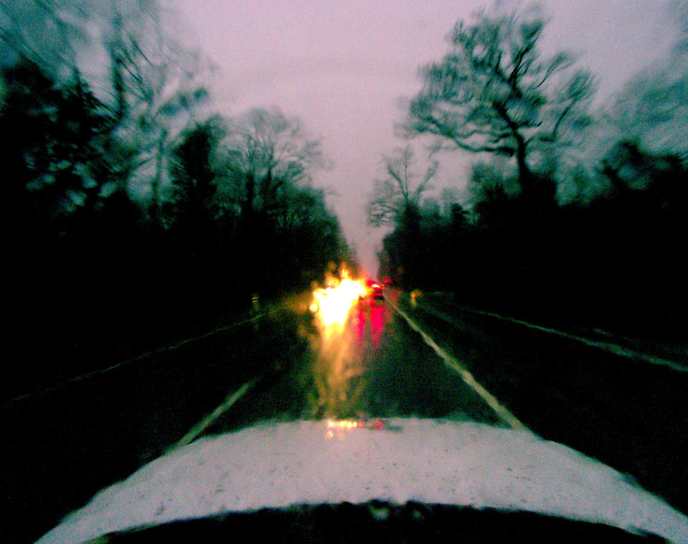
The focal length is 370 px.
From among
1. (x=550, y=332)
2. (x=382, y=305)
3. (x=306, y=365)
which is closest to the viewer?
(x=306, y=365)

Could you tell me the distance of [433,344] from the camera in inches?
335

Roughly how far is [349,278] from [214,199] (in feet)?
50.3

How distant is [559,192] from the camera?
21.1 m

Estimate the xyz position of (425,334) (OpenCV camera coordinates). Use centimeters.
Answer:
(226, 171, 1006)

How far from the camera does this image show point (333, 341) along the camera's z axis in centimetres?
916

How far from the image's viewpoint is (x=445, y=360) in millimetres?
7015

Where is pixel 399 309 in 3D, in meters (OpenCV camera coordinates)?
(2.82, 1.90, 18.42)

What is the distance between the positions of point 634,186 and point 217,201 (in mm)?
30915

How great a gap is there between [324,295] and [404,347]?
31.9 meters

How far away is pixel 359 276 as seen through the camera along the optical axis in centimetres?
2320

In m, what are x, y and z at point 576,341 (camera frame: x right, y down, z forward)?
(5.98, 1.75, 9.10)

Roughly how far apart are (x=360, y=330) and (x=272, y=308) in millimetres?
5679

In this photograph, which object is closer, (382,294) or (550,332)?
(550,332)

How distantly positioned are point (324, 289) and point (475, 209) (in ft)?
57.3

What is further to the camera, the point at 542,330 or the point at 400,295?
the point at 400,295

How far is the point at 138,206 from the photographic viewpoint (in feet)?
86.2

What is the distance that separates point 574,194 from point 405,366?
29914mm

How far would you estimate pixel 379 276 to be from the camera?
911 inches

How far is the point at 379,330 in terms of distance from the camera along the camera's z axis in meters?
22.9

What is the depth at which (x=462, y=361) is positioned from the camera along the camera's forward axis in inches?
259

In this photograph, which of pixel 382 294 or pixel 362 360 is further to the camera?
pixel 382 294

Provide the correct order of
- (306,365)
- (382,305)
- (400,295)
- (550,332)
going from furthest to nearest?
(382,305) → (400,295) → (550,332) → (306,365)
